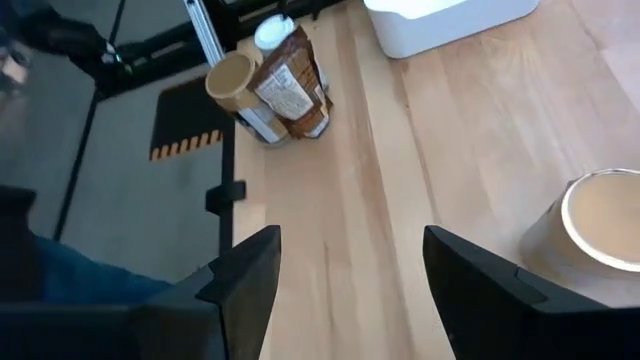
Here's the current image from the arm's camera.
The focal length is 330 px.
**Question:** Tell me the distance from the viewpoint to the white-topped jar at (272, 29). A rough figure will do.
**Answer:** I'd say 33 centimeters.

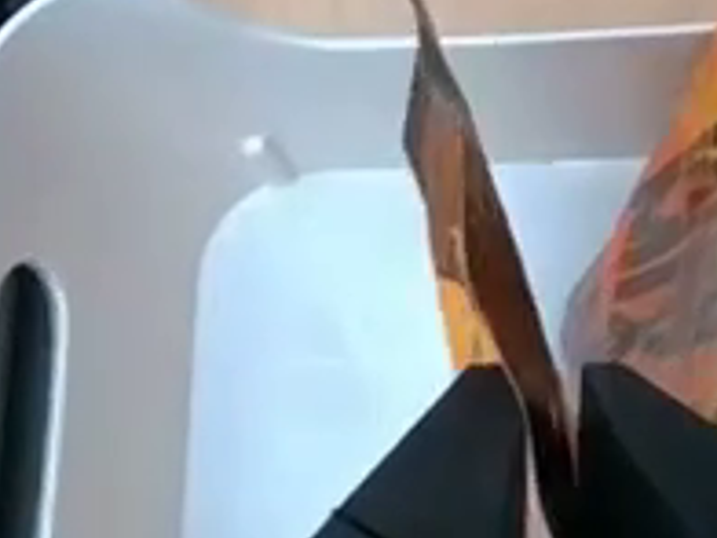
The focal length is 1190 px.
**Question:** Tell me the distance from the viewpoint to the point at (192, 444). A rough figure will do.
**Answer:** I'd say 24 centimeters.

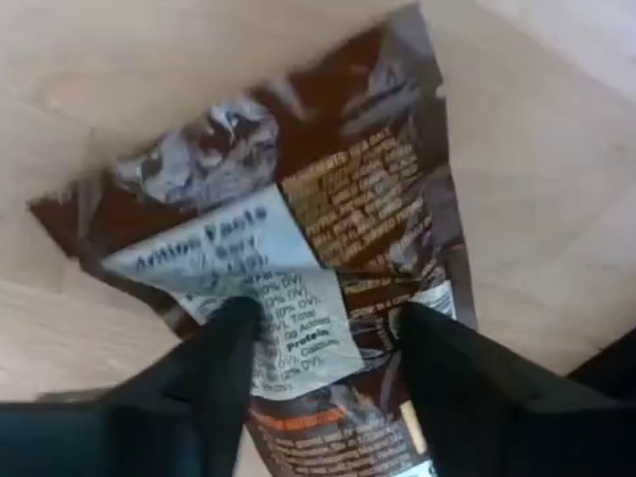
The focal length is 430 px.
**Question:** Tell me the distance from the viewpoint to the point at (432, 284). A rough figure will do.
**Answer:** I'd say 10 centimeters.

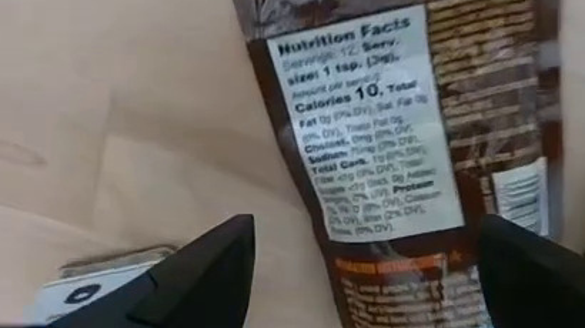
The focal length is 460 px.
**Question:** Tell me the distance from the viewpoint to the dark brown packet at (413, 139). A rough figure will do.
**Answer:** I'd say 13 centimeters.

